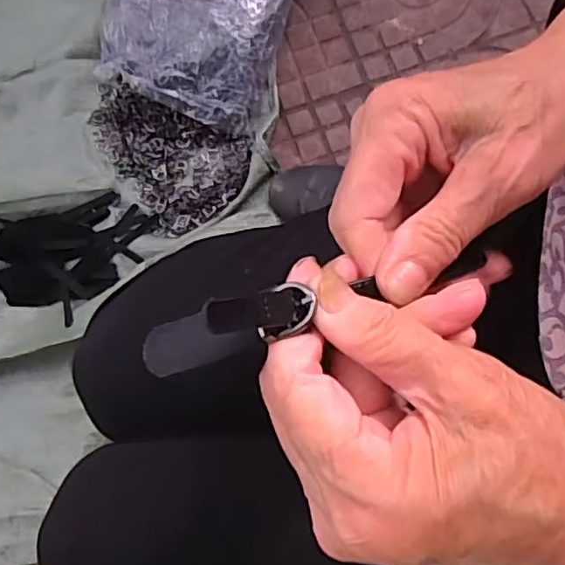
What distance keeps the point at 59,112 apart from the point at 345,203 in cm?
69.2

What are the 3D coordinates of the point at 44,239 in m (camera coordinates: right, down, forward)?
(-0.302, -0.061, 0.760)

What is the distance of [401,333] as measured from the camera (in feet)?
0.64

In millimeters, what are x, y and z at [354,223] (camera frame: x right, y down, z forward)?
(26, -23, 222)

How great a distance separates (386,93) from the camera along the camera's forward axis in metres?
0.22

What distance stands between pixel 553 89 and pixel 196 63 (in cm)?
61.7

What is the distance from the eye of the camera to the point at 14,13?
81.6 cm

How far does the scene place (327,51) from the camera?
813mm

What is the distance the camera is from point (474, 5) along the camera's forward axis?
818 mm

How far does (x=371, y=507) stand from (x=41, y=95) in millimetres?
784

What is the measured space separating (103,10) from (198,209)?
319mm

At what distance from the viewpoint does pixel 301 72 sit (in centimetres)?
80.6

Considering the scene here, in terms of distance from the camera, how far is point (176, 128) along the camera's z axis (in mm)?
789

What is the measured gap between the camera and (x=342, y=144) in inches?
31.55

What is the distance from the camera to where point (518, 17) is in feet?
2.67

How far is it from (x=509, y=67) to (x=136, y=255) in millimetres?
608

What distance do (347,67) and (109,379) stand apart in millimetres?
589

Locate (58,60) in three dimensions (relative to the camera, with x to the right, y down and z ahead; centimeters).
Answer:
(-31.3, -31.3, 80.4)
